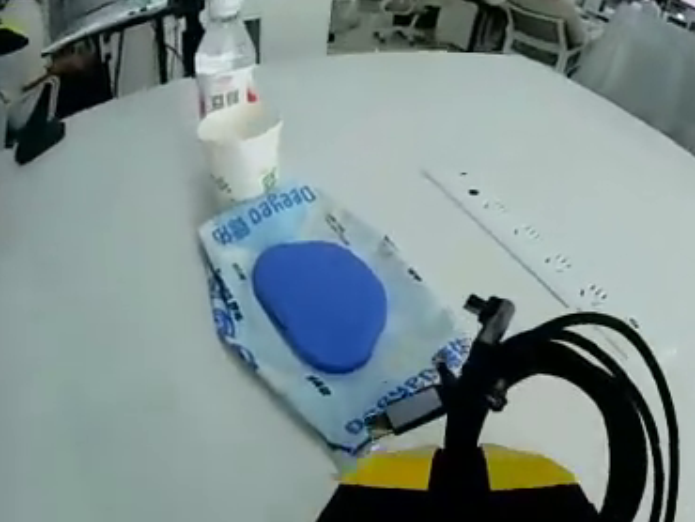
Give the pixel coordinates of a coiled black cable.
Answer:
(605, 393)

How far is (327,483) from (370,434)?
0.037 metres

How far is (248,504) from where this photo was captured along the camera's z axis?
0.598 ft

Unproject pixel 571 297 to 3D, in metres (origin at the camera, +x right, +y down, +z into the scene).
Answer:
(0.182, 0.030, 0.288)

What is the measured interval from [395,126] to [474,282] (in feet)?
0.902

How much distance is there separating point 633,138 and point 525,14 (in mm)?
2301

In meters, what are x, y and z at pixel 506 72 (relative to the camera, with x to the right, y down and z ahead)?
(0.329, -0.427, 0.763)

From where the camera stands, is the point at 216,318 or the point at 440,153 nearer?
the point at 216,318

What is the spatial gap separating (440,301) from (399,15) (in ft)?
16.793

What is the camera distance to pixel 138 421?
0.212 m

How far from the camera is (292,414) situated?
0.222 m

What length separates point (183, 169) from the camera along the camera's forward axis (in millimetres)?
411

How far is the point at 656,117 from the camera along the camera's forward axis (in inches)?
27.91

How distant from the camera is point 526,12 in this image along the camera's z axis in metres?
2.160

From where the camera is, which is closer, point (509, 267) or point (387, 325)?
point (387, 325)

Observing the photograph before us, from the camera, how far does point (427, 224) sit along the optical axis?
350mm

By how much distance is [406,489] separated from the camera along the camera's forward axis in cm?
8.6

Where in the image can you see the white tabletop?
[98,412]
